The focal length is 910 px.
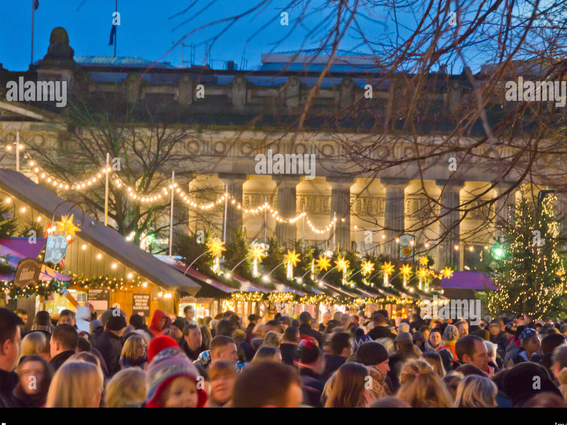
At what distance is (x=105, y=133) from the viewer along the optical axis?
130 feet

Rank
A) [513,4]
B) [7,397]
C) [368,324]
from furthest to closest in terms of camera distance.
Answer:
[368,324] > [7,397] > [513,4]

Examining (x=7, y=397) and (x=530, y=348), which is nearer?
(x=7, y=397)

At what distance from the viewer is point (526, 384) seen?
5.95 metres

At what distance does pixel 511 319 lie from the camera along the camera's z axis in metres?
26.2

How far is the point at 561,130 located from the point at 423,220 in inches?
331

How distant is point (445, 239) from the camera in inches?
197

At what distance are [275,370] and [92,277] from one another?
15.6 meters

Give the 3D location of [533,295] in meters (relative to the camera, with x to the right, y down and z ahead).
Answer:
(8.50, 2.82, 31.12)

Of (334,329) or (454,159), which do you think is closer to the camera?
(454,159)

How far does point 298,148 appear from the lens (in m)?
34.8

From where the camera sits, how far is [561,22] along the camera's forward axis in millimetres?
6050

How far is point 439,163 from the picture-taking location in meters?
5.57

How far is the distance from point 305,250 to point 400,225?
52.5 ft

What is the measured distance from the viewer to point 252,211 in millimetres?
44483

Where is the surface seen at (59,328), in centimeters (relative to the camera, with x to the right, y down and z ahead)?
(-205, 106, 834)

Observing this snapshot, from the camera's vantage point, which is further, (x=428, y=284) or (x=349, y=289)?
(x=428, y=284)

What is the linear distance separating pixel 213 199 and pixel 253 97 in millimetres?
22176

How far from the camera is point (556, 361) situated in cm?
778

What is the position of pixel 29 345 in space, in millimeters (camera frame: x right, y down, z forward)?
(-2319, 1214, 8379)

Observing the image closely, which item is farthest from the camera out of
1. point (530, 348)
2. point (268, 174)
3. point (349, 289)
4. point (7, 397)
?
point (268, 174)

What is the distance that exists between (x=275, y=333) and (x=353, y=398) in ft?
16.9
